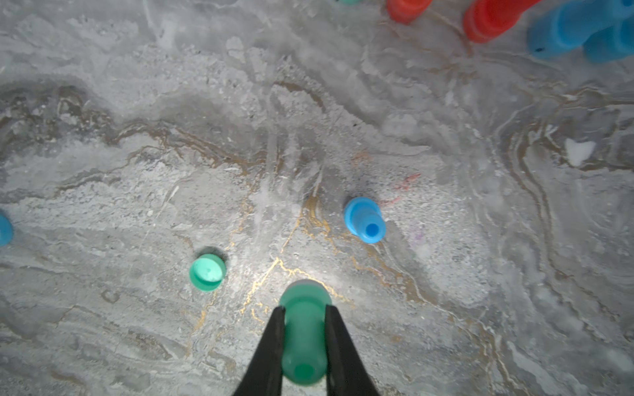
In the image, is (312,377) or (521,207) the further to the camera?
(521,207)

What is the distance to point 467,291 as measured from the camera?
179 millimetres

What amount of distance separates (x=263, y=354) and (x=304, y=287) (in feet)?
0.110

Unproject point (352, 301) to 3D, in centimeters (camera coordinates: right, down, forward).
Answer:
(3.6, 8.2, 18.1)

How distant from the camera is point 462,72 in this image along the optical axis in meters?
0.152

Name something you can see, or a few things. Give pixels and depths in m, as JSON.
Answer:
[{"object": "green cap", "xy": [206, 272], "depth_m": 0.175}, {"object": "marble table", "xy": [446, 274], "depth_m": 0.177}, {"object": "green stamp", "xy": [304, 339], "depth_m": 0.077}]

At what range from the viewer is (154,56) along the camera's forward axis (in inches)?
5.98

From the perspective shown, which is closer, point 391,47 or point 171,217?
point 391,47

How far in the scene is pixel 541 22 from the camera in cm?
13.9

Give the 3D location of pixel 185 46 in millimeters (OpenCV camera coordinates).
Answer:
(-83, -93, 151)

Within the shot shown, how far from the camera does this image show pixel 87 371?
19.4 centimetres

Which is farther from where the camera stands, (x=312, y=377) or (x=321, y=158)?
(x=321, y=158)

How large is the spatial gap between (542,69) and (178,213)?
0.276 m

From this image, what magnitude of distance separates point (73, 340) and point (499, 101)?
37.9cm

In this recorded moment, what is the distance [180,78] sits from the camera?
15.4 cm

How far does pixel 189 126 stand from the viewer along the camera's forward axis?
16.0cm

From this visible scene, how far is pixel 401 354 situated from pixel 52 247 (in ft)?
0.970

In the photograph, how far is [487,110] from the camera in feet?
0.511
